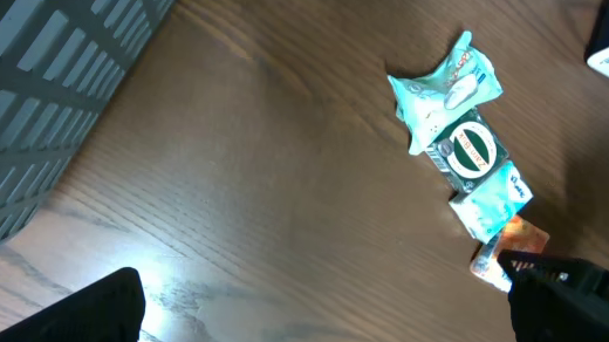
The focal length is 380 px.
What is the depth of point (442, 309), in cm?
39.5
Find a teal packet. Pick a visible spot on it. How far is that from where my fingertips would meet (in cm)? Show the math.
Where the fingertips would meet: at (320, 291), depth ≈ 9.5 cm
Teal packet: at (436, 96), depth ≈ 35.1 cm
Forward = object depth − fingertip depth = 35.1 − 9.5 = 25.6 cm
Right of the fingertips ≈ 10.4 cm
Down from the fingertips ≈ -8.9 cm
Total distance = √(forward² + right² + down²) = √(25.6² + 10.4² + (-8.9)²) = 29.0 cm
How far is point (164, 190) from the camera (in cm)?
33.1
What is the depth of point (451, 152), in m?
0.371
